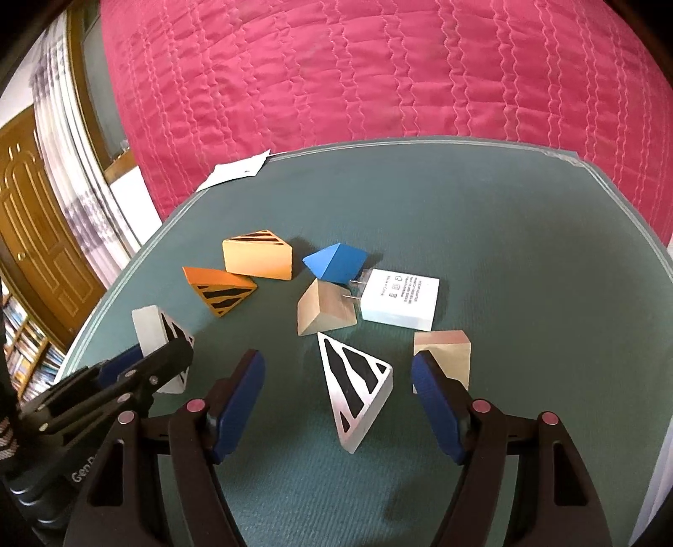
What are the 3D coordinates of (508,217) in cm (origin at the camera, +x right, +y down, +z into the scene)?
(16.5, -6.5, 20.3)

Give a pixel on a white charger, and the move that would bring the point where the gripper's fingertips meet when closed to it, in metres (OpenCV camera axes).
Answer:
(400, 299), offset (0.035, -0.028, 0.013)

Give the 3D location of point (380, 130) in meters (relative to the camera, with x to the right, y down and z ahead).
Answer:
(0.084, -0.290, 0.421)

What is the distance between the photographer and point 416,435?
108mm

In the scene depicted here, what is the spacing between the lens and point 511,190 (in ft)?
0.767

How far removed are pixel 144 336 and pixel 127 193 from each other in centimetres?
179.6

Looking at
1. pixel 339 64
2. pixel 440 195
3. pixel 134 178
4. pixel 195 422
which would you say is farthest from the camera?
pixel 134 178

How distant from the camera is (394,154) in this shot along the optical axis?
352 millimetres

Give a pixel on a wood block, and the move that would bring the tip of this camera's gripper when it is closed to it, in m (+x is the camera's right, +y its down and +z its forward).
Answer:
(444, 354), offset (0.053, -0.002, -0.011)

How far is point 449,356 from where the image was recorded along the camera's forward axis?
4.62 inches

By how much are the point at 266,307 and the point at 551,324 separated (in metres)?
0.205

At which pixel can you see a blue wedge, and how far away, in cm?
(337,263), 16.5 cm

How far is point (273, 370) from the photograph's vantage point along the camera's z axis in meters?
0.152

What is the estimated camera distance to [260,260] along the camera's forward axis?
196 millimetres

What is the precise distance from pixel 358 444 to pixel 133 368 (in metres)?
0.121

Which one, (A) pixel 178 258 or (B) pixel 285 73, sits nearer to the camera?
(A) pixel 178 258

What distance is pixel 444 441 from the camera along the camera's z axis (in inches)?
2.65

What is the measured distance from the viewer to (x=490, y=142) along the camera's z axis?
1.129 feet

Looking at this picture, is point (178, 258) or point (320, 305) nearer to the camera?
point (320, 305)

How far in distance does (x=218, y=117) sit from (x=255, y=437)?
63.1 centimetres

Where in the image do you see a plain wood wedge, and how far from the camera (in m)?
[324, 314], 0.152 m
